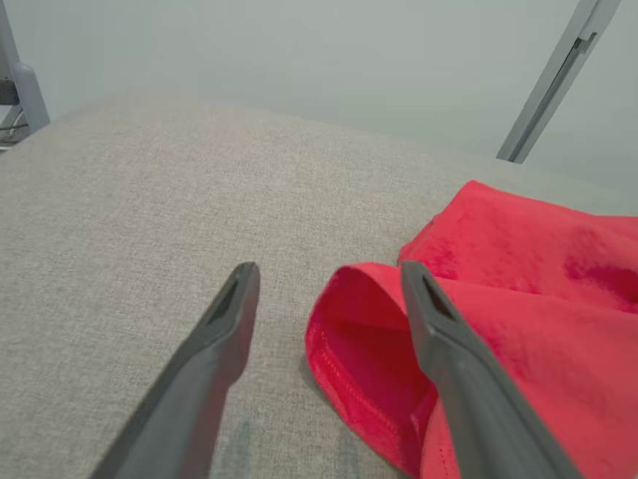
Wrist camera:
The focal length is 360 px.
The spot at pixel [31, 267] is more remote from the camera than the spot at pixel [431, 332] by 136 millimetres.
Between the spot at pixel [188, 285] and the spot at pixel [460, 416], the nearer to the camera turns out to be the spot at pixel [460, 416].
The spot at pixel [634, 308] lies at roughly 209 millimetres from the camera.
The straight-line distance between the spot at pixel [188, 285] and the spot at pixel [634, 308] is 274 millimetres.
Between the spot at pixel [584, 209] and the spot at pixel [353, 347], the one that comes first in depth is the spot at pixel [353, 347].
